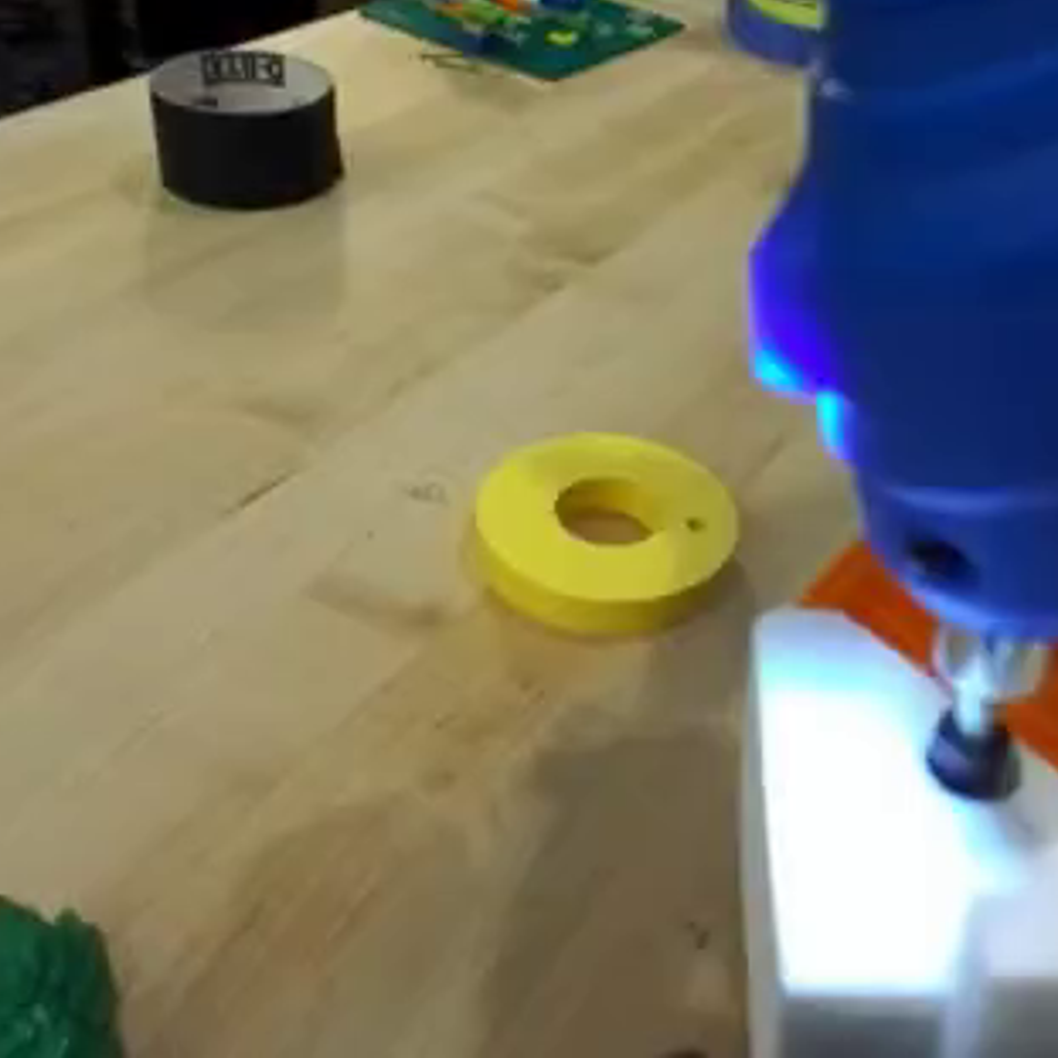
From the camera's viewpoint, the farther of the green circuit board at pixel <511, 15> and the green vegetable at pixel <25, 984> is the green circuit board.
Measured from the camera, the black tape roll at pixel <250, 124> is 22.5 in away.
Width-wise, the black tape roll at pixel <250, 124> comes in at 3.2 in.
